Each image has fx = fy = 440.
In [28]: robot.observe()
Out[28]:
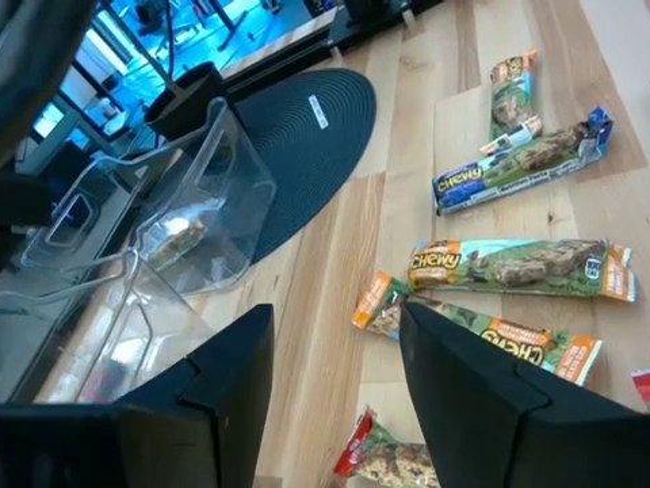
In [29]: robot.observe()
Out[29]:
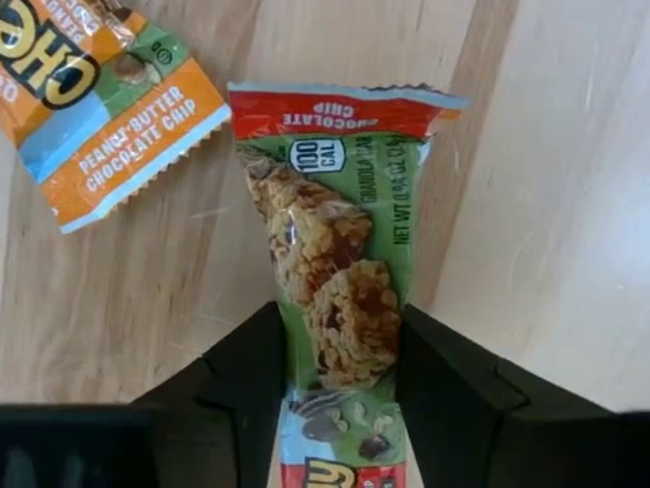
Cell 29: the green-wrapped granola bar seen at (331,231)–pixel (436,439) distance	0.042 m.
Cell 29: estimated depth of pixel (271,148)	0.085 m.
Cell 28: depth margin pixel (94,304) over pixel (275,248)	0.118 m.
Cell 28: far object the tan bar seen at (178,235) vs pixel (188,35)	Pixel (188,35).
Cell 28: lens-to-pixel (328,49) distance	0.639 m.
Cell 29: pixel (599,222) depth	0.098 m.
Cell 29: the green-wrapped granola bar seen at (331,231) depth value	0.083 m.
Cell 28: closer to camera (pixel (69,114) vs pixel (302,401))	Pixel (302,401).
